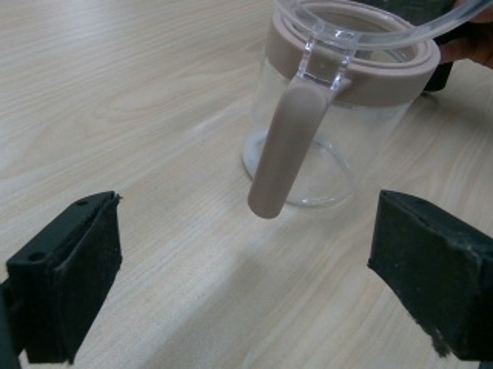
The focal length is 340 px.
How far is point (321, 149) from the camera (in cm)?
16.8
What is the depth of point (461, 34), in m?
0.254
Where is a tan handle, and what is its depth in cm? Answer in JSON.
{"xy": [305, 102], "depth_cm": 12.4}
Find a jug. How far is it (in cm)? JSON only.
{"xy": [350, 60], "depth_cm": 12.1}
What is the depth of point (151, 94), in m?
0.260
